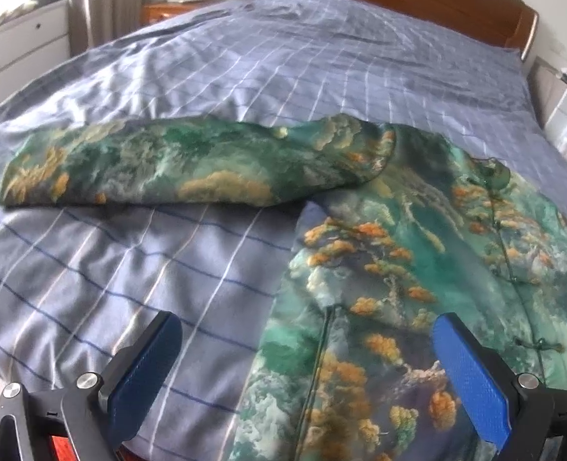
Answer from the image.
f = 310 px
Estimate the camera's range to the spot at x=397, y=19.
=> The spot at x=397, y=19 has a depth from the camera of 119.7 cm.
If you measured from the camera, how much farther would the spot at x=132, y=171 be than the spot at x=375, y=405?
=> From the camera, the spot at x=132, y=171 is more distant than the spot at x=375, y=405 by 10.8 cm.
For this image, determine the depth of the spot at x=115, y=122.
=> The camera is separated from the spot at x=115, y=122 by 33.8 cm.
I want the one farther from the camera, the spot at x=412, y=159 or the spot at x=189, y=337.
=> Between the spot at x=412, y=159 and the spot at x=189, y=337, the one lying at greater depth is the spot at x=412, y=159.
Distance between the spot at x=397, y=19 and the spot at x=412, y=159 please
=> The spot at x=412, y=159 lies at a distance from the spot at x=397, y=19 of about 131.3 cm.
